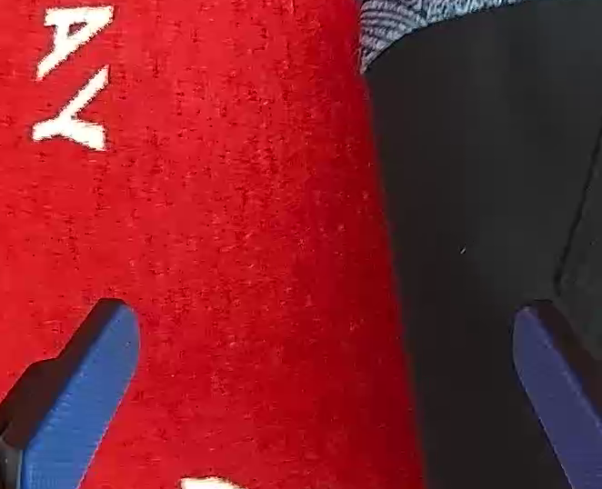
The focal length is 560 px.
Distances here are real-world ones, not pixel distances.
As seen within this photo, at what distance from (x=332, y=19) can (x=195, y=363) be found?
140 millimetres

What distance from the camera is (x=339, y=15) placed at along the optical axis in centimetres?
20.6

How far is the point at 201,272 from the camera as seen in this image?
20.0 cm

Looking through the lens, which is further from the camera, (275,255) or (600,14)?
(275,255)

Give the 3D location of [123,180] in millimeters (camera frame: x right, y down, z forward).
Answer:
(-67, -23, 205)

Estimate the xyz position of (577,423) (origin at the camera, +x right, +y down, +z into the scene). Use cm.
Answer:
(4.5, 3.1, 8.2)

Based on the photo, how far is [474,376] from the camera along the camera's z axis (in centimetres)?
13.5

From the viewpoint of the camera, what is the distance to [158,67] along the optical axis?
0.209 metres

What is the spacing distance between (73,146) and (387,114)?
12.7 centimetres

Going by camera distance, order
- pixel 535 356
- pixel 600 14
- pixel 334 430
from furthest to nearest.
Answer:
pixel 334 430 → pixel 600 14 → pixel 535 356

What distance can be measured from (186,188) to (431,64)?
0.332ft

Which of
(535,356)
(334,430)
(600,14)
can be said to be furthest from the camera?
(334,430)

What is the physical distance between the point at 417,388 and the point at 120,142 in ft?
0.461

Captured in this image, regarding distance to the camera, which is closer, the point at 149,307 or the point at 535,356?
the point at 535,356

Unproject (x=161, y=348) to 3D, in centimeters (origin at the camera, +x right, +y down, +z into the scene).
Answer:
(-5.0, 3.9, 19.9)

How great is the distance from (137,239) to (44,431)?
0.131 metres

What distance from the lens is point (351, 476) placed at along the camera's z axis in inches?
7.51

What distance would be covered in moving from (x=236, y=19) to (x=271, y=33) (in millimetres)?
16

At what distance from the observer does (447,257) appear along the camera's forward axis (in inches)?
5.55

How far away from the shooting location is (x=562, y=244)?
132mm

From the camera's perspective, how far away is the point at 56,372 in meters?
0.090

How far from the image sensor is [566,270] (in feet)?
0.430

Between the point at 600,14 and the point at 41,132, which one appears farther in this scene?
the point at 41,132
